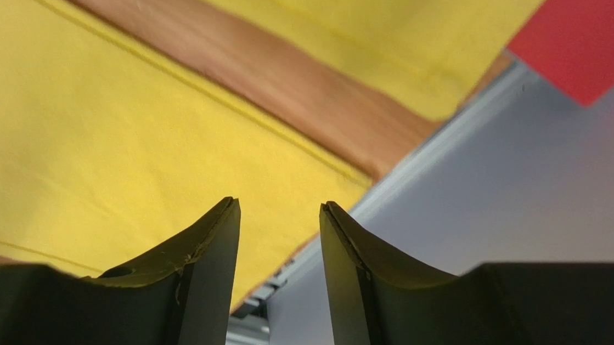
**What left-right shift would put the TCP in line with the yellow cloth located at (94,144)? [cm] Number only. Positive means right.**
-11.9

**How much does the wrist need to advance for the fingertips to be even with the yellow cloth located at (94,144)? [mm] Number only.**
72

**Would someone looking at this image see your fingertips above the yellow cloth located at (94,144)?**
no

